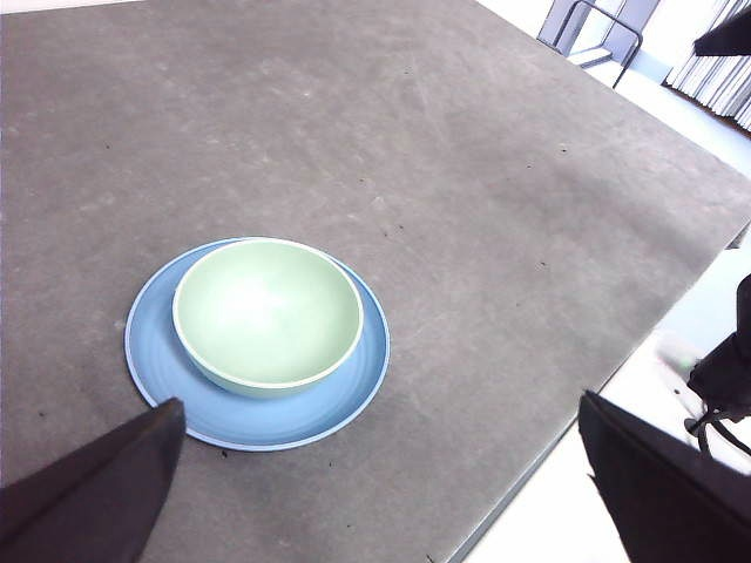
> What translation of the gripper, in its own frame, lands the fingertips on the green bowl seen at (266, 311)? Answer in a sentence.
Move 10.1 cm to the left, 11.0 cm down and 30.9 cm forward.
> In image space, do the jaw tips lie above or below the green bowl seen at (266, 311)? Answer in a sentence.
The jaw tips appear below the green bowl seen at (266, 311) in the 2D image.
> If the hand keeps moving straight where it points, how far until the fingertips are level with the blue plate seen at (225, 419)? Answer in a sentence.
The forward offset of the blue plate seen at (225, 419) from the gripper's fingertips along the tool axis is 22.0 cm.
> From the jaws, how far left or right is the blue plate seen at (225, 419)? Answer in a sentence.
Seen from the wrist camera, the blue plate seen at (225, 419) is offset from the fingertips by 11.5 cm to the left.
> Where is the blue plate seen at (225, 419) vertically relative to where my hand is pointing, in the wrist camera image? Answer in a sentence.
In the eye-in-hand camera, the up/down gap between the gripper's aim and the blue plate seen at (225, 419) is 15.6 cm down.
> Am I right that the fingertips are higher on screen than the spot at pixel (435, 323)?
No.
